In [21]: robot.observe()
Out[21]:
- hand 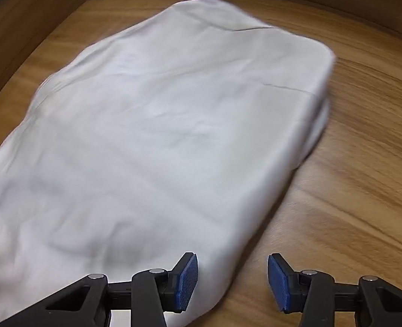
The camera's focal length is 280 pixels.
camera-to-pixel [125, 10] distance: 432 millimetres
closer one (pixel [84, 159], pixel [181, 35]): pixel [84, 159]
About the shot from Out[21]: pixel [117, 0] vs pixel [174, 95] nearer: pixel [174, 95]
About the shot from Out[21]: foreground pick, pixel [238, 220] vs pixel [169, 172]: pixel [238, 220]
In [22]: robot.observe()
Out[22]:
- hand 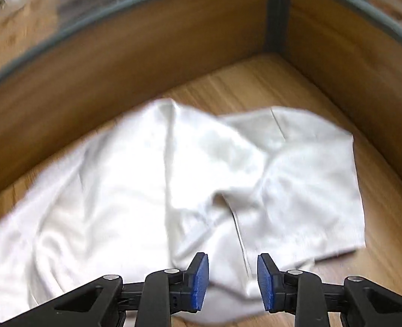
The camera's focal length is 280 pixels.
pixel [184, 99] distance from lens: 363 millimetres
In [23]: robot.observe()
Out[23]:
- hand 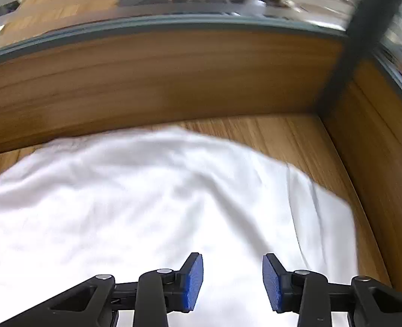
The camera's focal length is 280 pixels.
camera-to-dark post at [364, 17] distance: 240 millimetres
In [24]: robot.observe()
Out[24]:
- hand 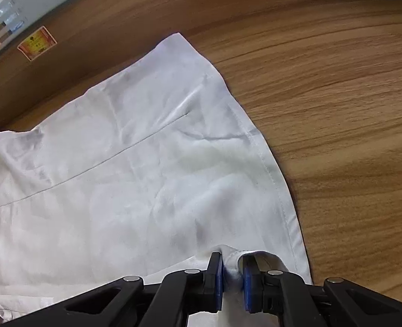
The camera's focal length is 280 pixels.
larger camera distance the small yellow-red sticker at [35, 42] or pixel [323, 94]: the small yellow-red sticker at [35, 42]
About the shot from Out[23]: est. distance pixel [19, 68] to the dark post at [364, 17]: 364 millimetres
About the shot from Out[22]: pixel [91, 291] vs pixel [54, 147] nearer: pixel [91, 291]
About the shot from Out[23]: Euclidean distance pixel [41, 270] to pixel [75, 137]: 170 millimetres
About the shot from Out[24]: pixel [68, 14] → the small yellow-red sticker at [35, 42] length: 75 millimetres
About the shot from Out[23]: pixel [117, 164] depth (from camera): 294 millimetres
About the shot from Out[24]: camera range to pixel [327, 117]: 248 millimetres
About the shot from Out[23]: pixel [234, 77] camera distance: 313 millimetres
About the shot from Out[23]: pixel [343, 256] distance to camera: 258 millimetres
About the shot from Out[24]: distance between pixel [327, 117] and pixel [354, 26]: 177 millimetres
